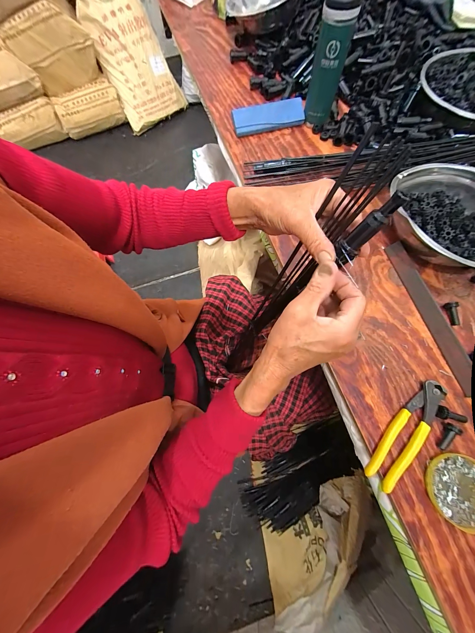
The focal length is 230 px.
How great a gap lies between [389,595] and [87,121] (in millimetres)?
3079

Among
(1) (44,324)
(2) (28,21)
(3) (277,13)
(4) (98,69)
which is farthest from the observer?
(4) (98,69)

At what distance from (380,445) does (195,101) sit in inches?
101.83

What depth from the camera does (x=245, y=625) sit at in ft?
2.711

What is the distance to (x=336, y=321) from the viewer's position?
22.1 cm

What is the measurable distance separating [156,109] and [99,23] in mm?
498

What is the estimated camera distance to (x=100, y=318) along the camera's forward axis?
0.610ft

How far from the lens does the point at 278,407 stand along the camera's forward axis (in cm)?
50.6

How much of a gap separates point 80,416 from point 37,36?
8.211 feet

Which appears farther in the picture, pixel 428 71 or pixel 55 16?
pixel 55 16

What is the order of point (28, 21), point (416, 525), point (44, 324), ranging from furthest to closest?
point (28, 21) → point (416, 525) → point (44, 324)

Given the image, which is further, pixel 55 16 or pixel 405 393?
pixel 55 16

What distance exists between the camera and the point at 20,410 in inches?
5.43

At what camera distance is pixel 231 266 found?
884 mm

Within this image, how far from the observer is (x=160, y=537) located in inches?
8.57

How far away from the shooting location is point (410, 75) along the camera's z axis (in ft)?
1.747

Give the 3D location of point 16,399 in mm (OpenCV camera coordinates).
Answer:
(-131, 49, 137)

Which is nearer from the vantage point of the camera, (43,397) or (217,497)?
(43,397)

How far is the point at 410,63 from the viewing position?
53.6cm

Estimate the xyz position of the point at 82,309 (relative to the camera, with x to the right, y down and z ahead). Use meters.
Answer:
(-0.115, -0.005, 0.171)

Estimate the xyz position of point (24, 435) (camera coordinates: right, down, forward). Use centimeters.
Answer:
(-12.7, 7.1, 13.8)

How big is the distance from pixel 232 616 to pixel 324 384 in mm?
990

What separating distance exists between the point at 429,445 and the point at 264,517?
859 millimetres
